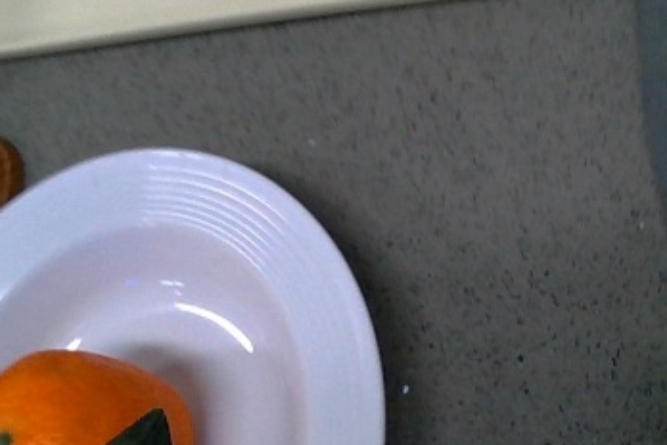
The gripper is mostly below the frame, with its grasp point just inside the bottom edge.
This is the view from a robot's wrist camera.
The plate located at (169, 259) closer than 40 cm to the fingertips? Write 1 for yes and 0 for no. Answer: 1
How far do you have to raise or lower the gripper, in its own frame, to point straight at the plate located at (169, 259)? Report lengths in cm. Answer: down 8.3
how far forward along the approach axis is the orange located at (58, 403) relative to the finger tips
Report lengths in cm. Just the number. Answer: 10.7
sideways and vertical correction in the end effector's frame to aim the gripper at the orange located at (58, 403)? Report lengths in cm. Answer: left 11.8, then down 8.9
